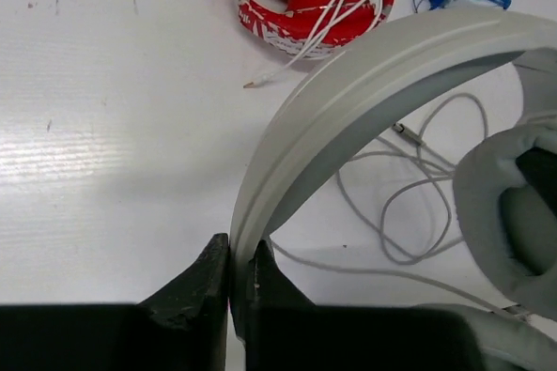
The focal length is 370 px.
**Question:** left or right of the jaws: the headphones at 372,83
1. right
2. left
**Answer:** 1. right

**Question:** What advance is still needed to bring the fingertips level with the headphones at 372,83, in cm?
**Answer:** 0.6 cm

